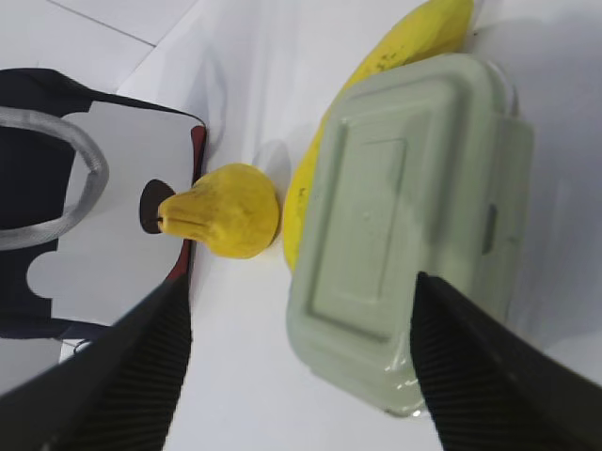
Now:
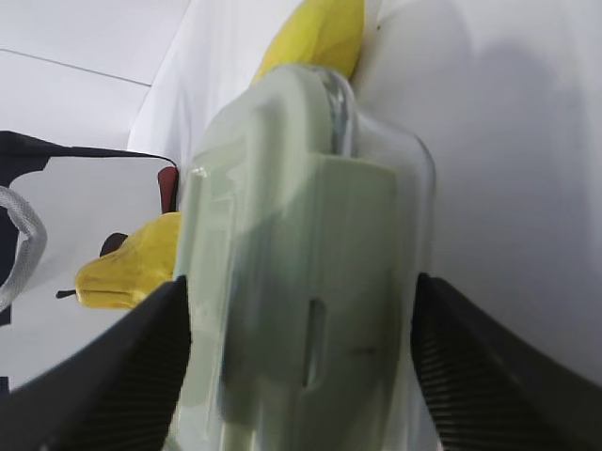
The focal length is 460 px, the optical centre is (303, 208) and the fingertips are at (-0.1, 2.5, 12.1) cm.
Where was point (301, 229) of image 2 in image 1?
[484, 161]
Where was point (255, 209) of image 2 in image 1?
[441, 148]
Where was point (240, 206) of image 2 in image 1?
[415, 146]
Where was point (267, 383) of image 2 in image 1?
[452, 256]
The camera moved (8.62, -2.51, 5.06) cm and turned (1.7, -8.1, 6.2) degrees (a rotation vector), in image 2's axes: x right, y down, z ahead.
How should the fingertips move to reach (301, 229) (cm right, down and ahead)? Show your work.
Same point in image 1: (484, 161)
Lens distortion: small
Corrected for the turn = (484, 161) rotated by (-1.7, 8.1, -6.2) degrees = (557, 148)
Shift in x = 557 - 301 = 256 px
Pixels from centre = 557 - 303 = 254 px
Depth = (focal length * move right - pixels from centre * move ahead) / shift = (460 * 8.62 - 254 * 5.06) / 256 = (3965.2 - 1285.24) / 256 = 2679.96 / 256 = 10.5 cm
Right of the camera = (x - centre x) * depth / focal length = (301 - 303) * 10.5 / 460 = 0.0 cm
Down from the camera = (y - centre y) * depth / focal length = (229 - 208) * 10.5 / 460 = 0.5 cm
Offset = (right, down, depth) - fingertips = (0.0, 0.5, 10.5) - (-0.1, 2.5, 12.1) = (0.1, -2.0, -1.6) cm
Would the fingertips close on that exact spot? no
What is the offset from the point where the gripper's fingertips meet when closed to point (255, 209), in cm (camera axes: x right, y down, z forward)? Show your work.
Same point in image 1: (441, 148)
Lens distortion: small
Corrected for the turn = (441, 148) rotated by (-1.7, 8.1, -6.2) degrees = (508, 140)
Shift in x = 508 - 255 = 253 px
Pixels from centre = 508 - 303 = 205 px
Depth = (focal length * move right - pixels from centre * move ahead) / shift = (460 * 8.62 - 205 * 5.06) / 253 = (3965.2 - 1037.3) / 253 = 2927.9 / 253 = 11.6 cm
Right of the camera = (x - centre x) * depth / focal length = (255 - 303) * 11.6 / 460 = -1.2 cm
Down from the camera = (y - centre y) * depth / focal length = (209 - 208) * 11.6 / 460 = 0.0 cm
Offset = (right, down, depth) - fingertips = (-1.2, 0.0, 11.6) - (-0.1, 2.5, 12.1) = (-1.1, -2.5, -0.5) cm
Would the fingertips close on that exact spot? no
